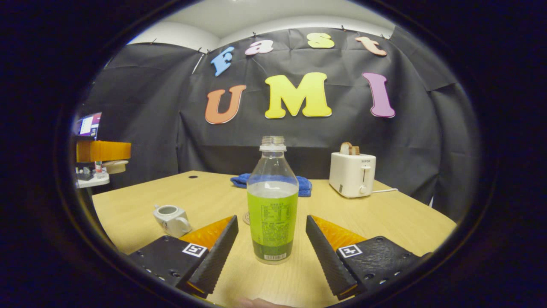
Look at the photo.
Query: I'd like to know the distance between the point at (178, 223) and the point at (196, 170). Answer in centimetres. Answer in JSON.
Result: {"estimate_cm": 86.8}
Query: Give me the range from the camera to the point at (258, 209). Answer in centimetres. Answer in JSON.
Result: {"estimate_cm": 13.6}
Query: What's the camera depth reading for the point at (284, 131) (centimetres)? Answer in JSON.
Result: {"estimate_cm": 68.3}
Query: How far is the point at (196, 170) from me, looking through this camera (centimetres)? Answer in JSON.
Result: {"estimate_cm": 93.3}
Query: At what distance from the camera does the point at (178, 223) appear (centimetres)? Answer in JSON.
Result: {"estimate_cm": 17.8}
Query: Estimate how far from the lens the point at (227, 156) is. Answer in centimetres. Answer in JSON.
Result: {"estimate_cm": 82.0}
